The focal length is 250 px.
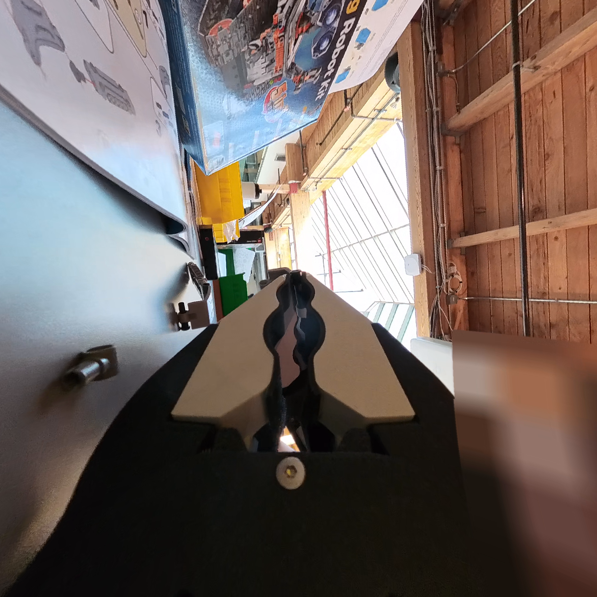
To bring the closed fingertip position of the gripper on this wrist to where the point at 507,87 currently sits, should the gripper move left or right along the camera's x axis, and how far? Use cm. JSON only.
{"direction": "right", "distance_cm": 177.4}

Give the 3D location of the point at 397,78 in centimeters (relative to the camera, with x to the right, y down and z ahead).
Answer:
(117.7, -261.9, 298.6)

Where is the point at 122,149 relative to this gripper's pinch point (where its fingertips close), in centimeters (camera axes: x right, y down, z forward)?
(-6.7, -4.3, -5.6)

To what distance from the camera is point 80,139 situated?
0.238ft

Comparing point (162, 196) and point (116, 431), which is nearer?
point (116, 431)

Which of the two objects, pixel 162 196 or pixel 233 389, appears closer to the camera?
pixel 233 389

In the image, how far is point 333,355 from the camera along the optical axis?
8.2 centimetres

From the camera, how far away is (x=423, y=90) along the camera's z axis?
8.913ft

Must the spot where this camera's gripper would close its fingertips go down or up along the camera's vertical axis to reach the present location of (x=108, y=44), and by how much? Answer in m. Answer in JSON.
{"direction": "up", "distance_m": 0.080}

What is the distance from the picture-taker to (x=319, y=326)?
9.7 cm

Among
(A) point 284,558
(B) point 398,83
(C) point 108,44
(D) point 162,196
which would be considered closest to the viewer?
(A) point 284,558

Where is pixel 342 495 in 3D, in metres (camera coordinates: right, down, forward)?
(0.008, 0.037, 0.047)

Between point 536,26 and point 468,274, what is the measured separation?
7.138 ft

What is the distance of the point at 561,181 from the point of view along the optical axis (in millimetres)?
2062

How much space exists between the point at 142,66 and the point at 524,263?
2.67m

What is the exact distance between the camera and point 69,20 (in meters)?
0.07

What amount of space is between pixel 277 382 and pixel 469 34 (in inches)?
166.52

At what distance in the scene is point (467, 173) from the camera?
283.3cm

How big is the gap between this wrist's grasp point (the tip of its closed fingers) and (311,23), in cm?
28.4

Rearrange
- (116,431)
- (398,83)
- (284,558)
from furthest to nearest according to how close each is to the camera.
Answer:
(398,83) → (116,431) → (284,558)

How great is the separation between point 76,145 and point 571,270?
9.998 feet

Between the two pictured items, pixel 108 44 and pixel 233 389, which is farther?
pixel 108 44

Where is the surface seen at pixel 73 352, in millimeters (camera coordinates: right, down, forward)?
(-56, 13, 62)

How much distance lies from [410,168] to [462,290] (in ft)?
5.09

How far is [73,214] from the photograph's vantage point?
69mm

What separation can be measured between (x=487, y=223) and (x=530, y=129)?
0.84 meters

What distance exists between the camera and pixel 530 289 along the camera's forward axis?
2.34 meters
